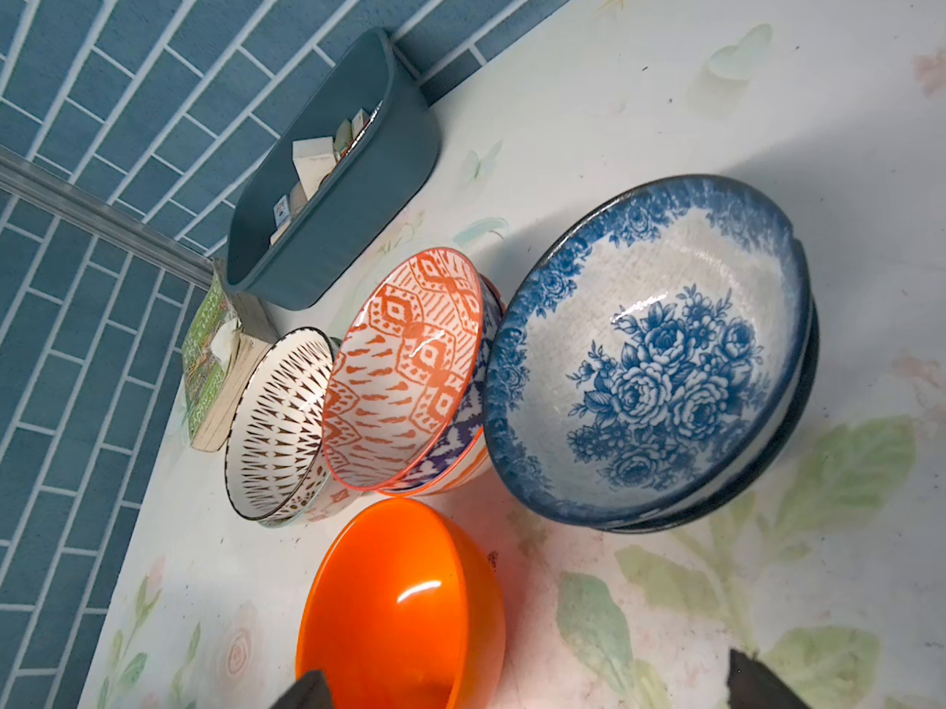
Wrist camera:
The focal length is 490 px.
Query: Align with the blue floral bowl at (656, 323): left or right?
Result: Right!
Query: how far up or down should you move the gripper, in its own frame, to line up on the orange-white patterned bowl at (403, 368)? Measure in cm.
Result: You'd move 2.6 centimetres down.
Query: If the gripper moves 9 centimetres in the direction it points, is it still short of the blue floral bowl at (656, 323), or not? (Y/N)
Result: Y
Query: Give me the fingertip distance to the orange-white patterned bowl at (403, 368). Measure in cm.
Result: Estimated at 22.3 centimetres.
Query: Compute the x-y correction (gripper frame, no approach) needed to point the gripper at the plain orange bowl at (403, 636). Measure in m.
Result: The gripper should go 0.063 metres to the left and 0.129 metres down.
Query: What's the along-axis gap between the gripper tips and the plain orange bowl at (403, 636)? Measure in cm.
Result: Approximately 11.8 centimetres.
